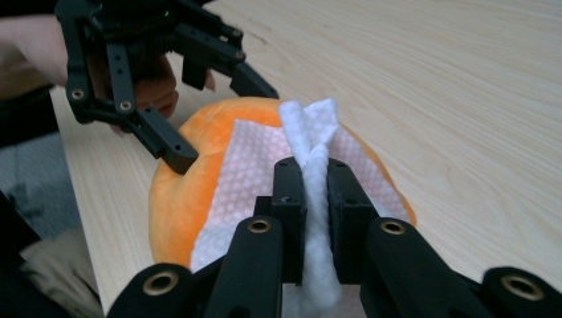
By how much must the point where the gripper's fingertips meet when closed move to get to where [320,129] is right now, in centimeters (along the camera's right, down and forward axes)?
(0.8, -1.9, 1.4)

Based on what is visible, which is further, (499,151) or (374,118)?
(374,118)

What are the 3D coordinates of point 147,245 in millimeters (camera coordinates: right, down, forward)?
(-96, 63, 207)

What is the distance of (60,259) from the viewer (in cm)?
30.9

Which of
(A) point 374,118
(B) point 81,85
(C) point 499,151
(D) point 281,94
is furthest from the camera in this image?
(D) point 281,94

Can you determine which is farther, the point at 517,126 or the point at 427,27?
the point at 427,27

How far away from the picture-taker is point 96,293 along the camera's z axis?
0.290 meters

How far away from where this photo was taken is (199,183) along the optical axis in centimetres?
10.8

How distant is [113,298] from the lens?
18.5 centimetres

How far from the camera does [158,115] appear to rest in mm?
152

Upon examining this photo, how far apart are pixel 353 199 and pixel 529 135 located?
0.233 metres

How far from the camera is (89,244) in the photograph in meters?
0.214

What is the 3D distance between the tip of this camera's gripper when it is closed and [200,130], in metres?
0.064

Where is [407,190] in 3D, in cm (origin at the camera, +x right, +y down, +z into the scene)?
(9.2, 2.3, 20.8)

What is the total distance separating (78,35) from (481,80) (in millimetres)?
326

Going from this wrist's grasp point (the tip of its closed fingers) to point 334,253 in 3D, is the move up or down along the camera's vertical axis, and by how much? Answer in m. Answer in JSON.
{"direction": "down", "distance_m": 0.019}

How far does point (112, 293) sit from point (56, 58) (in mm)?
160

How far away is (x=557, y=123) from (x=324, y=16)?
0.970ft

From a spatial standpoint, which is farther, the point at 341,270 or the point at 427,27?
the point at 427,27

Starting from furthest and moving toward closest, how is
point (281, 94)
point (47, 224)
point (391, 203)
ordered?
1. point (47, 224)
2. point (281, 94)
3. point (391, 203)

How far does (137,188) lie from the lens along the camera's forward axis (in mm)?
244

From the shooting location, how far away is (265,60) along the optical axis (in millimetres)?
351

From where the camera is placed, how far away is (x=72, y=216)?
104.5 centimetres

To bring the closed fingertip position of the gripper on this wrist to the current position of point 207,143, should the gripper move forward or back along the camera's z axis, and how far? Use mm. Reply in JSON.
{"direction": "forward", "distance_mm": 30}

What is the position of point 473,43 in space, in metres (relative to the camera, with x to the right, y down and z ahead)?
(0.213, -0.128, 0.316)
